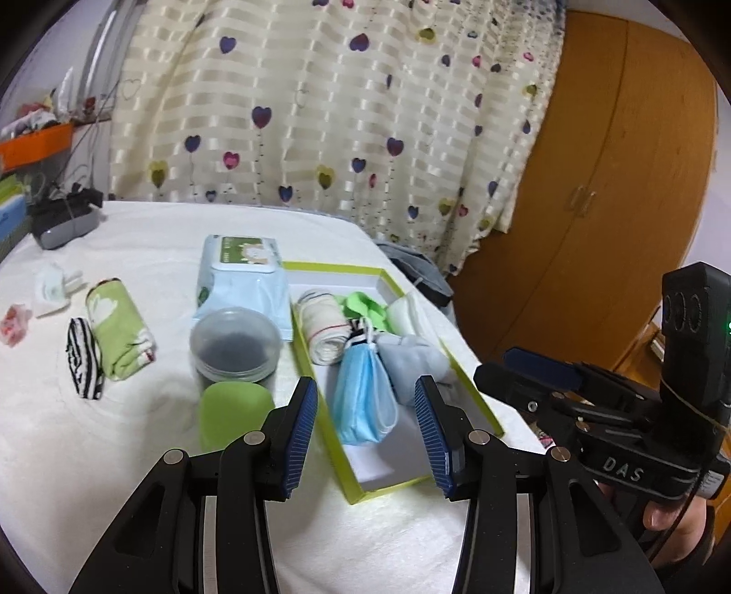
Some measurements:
what depth is the point at <516, 155> at
Use m. Leave out the unit.
0.798
If you stretched a string from the point at <383, 179> straight to the point at <147, 156>, how long would it be in m? Leave out the unit.
0.712
Determine whether the point at <373, 372> is positioned at a distance of less than 0.3 meters from the camera. (Y/N)
Y
Next: the point at <383, 179> or the point at <147, 156>, which is closer to the camera?
point at <147, 156>
